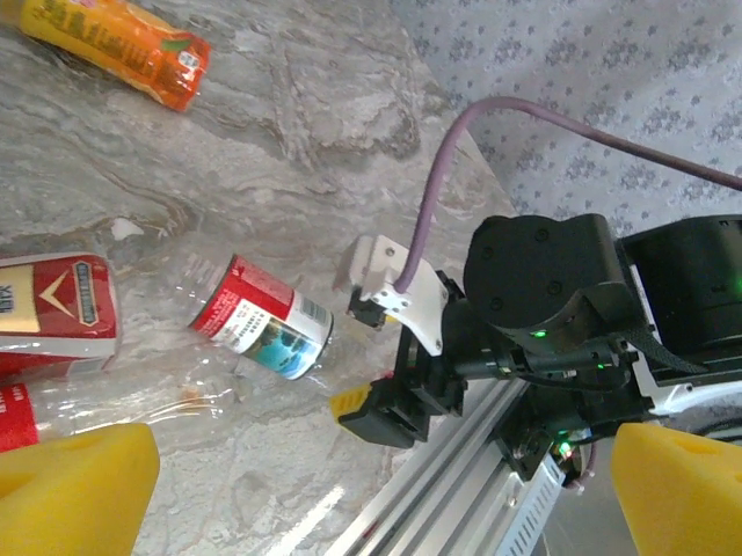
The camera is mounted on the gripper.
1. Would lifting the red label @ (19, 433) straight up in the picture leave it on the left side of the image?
yes
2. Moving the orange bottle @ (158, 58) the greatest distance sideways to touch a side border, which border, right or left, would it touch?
right
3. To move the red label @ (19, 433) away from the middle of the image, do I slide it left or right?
left
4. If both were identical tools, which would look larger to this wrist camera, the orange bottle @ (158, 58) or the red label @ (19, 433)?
the red label
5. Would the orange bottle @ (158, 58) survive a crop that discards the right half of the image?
yes
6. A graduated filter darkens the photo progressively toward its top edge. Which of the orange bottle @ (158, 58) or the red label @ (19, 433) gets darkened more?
the orange bottle
